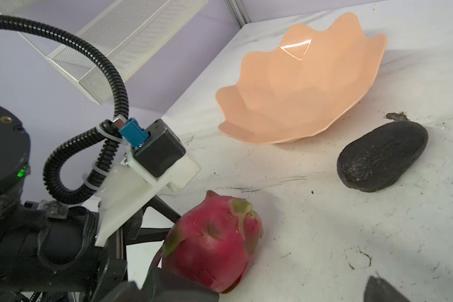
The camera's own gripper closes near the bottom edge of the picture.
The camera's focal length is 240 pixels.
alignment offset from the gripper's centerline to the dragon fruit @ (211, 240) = left 35 millimeters, down 70 millimeters
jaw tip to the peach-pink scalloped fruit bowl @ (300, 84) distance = 386 millimeters
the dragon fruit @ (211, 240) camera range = 215 millimeters
